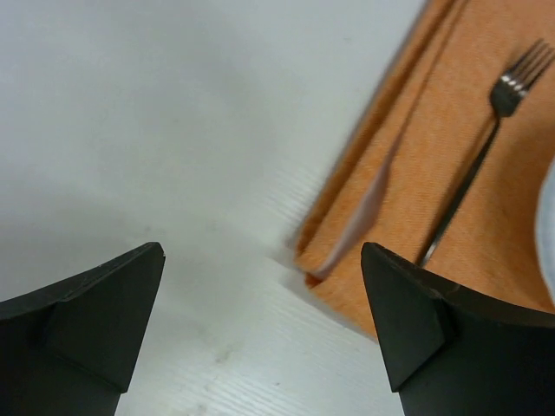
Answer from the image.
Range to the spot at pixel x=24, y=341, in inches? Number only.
2.7

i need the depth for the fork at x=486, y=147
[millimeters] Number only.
255

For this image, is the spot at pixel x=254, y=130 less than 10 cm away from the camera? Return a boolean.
false

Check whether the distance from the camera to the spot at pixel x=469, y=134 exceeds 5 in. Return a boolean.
true

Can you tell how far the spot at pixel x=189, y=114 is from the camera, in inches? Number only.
8.6

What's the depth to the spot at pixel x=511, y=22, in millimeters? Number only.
260

